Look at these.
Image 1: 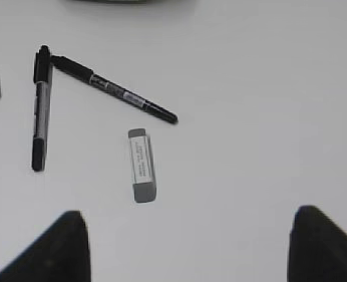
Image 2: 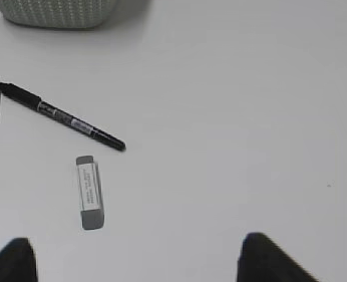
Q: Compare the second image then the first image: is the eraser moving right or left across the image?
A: right
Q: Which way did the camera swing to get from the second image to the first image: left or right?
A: left
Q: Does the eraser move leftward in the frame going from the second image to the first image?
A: no
